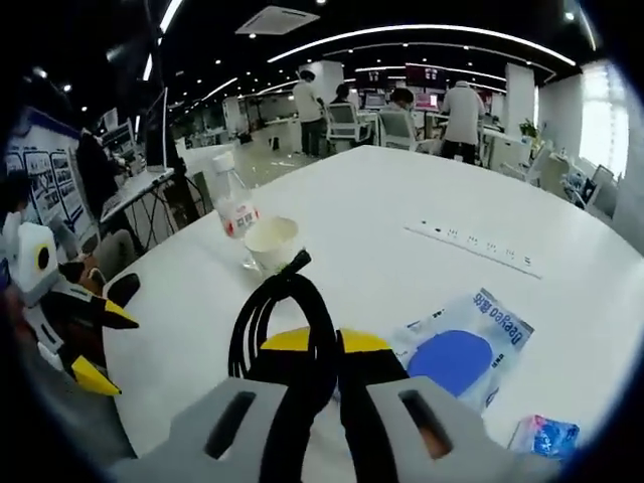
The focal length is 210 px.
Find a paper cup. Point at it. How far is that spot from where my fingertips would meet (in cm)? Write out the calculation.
Where the fingertips would meet: at (343, 325), depth ≈ 12.8 cm
Paper cup: at (269, 238), depth ≈ 25.6 cm
Ahead = object depth - fingertip depth = 25.6 - 12.8 = 12.8 cm
Right of the fingertips ≈ -8.1 cm
Down from the fingertips ≈ -5.5 cm
Total distance = √(ahead² + right² + down²) = √(12.8² + (-8.1)² + (-5.5)²) = 16.1 cm
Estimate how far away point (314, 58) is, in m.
4.030
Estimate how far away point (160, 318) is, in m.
0.240
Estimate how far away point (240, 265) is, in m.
0.330
